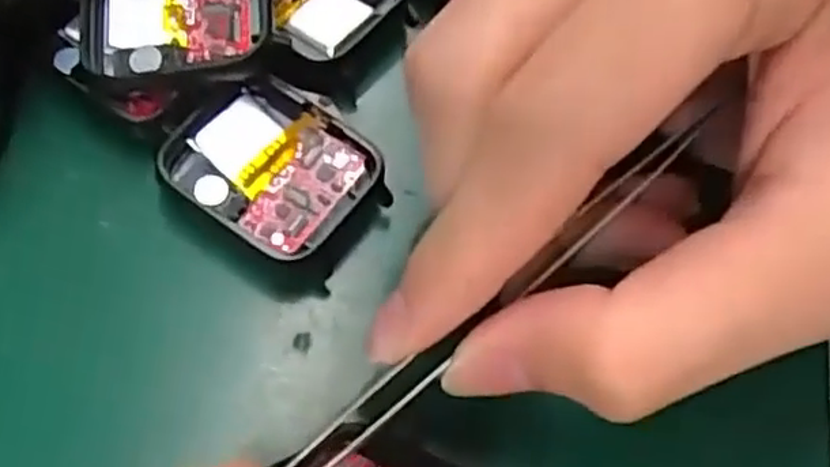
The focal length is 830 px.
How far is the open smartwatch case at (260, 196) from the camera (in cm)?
18.0
